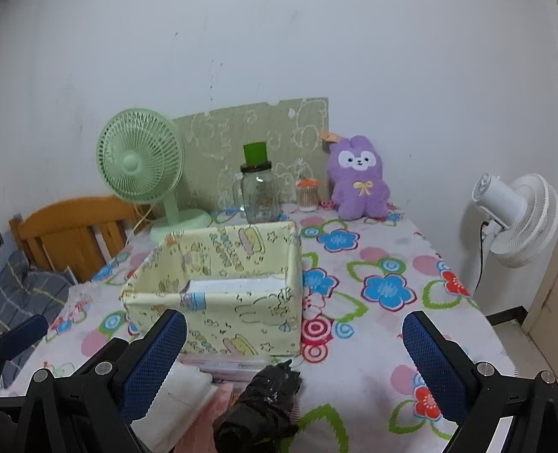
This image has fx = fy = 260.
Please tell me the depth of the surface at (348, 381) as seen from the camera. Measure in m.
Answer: 0.225 m.
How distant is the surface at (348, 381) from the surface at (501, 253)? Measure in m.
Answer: 0.620 m.
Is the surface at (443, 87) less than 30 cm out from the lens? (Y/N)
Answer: N.
